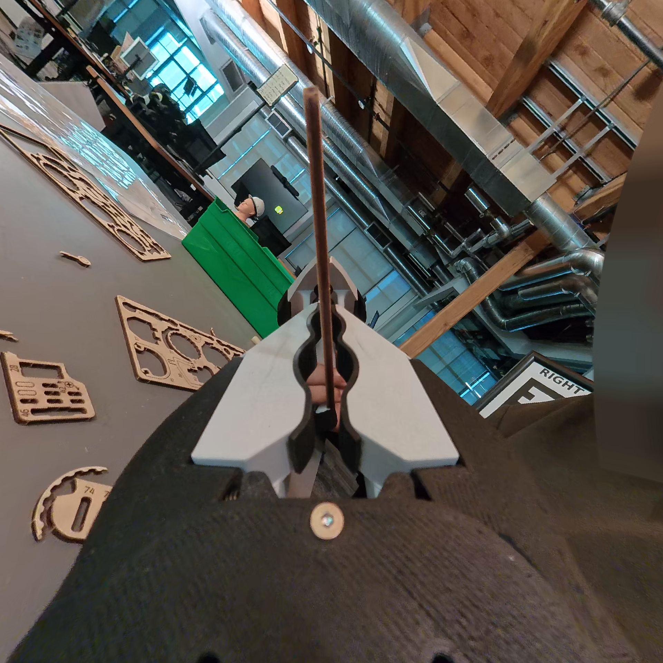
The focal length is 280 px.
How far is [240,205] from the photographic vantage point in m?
3.188

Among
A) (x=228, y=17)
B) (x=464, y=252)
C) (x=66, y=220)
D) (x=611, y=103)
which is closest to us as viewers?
(x=66, y=220)

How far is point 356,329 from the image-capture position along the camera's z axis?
11.0 cm

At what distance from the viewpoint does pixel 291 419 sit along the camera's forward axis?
2.89 inches

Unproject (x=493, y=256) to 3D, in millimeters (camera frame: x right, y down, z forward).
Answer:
(2254, -1046, 3875)

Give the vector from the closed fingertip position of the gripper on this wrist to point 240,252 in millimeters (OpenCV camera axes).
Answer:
(-155, -120, 318)

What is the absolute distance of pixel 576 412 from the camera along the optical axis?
0.927ft

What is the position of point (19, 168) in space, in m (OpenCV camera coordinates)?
(-0.272, -0.142, 0.243)

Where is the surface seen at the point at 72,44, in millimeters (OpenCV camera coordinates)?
(-2591, -2867, 2781)

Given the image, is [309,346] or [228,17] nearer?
[309,346]

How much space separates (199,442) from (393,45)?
10.881 feet

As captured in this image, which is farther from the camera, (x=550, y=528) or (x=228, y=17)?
(x=228, y=17)

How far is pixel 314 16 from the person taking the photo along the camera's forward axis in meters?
3.609

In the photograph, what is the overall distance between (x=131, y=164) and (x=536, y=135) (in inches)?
139.27

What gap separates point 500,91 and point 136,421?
3.321 m

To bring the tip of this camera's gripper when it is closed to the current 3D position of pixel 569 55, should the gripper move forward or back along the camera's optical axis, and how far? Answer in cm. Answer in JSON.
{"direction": "forward", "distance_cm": 196.2}

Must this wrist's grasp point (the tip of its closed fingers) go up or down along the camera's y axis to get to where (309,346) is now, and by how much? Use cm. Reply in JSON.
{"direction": "down", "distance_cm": 2.0}

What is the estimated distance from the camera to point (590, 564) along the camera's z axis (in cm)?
17.7

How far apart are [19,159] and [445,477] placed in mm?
411

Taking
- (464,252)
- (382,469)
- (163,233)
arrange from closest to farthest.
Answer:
(382,469)
(163,233)
(464,252)

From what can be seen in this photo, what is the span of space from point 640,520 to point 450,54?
13.228ft

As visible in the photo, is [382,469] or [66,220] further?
[66,220]

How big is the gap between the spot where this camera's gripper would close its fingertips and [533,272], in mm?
3116

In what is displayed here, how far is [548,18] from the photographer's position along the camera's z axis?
1754 millimetres

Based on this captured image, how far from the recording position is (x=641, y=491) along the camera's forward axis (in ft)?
0.658

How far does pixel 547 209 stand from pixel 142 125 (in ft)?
10.083

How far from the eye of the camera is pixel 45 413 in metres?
0.122
